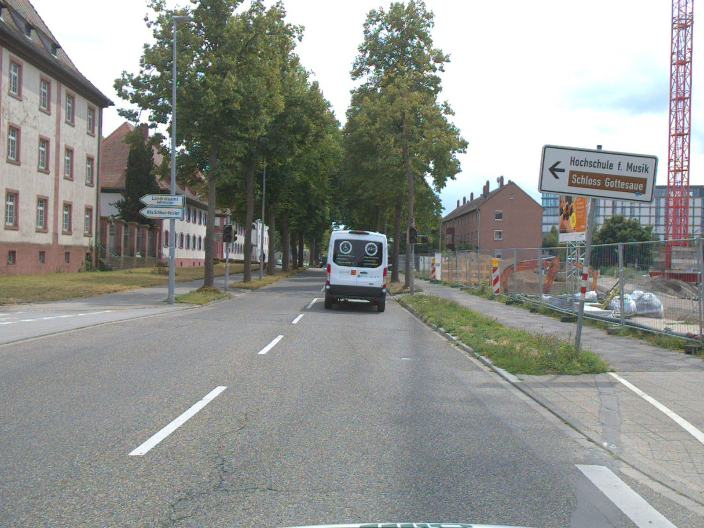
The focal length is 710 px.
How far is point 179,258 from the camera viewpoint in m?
76.5

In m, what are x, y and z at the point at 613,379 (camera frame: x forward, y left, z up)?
(9.78, -3.65, -1.53)

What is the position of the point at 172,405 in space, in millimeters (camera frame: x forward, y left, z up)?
(7407, 1851, -1389)

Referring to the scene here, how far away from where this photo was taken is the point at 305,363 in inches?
422

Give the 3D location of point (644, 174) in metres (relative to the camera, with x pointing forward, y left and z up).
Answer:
(10.67, -4.46, 1.30)

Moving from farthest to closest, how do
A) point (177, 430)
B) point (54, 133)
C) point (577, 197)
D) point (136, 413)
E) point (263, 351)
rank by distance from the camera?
point (54, 133) > point (263, 351) > point (577, 197) > point (136, 413) > point (177, 430)

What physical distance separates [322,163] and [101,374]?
2126 inches

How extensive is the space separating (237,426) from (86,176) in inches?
1812

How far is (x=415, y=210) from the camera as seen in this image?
146ft

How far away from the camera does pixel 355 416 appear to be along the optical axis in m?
7.22

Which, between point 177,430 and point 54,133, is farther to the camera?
point 54,133

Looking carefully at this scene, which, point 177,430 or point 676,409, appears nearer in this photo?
point 177,430

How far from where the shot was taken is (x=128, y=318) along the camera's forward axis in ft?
56.2

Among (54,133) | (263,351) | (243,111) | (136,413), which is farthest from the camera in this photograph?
(54,133)

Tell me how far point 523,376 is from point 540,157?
325 cm

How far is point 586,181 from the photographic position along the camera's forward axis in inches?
423

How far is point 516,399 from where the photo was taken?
843 centimetres

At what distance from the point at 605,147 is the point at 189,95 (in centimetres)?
1830

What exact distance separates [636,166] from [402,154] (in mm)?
26171

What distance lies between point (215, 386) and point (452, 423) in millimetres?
3072

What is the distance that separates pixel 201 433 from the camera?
6328 mm

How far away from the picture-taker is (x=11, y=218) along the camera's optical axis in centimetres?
3847

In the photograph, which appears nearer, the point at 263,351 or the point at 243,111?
the point at 263,351
